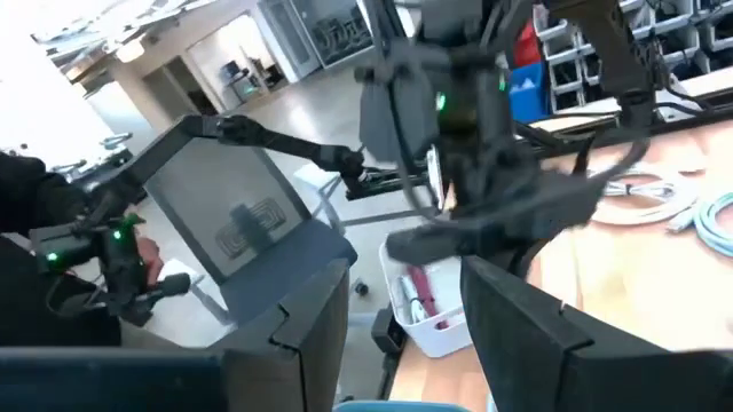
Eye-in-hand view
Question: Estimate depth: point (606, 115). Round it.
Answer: Approx. 74cm

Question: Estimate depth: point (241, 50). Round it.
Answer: Approx. 575cm

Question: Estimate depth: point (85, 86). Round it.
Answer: Approx. 517cm

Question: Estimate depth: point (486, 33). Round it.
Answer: Approx. 26cm

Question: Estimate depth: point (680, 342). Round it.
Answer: Approx. 37cm

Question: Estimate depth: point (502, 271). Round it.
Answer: Approx. 9cm

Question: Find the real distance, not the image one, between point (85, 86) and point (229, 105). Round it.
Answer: Approx. 193cm

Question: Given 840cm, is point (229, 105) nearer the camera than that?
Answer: Yes

